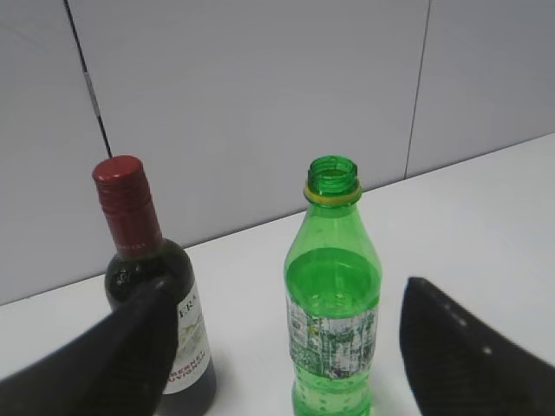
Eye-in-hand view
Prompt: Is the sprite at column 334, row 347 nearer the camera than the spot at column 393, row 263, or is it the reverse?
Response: The sprite at column 334, row 347

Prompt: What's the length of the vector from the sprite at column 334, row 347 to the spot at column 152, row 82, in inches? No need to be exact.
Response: 12 in

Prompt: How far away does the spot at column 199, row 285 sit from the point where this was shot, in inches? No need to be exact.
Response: 19 in

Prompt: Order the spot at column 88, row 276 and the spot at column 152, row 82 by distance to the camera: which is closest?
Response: The spot at column 152, row 82

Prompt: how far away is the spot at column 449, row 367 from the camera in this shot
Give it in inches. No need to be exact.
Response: 4 in

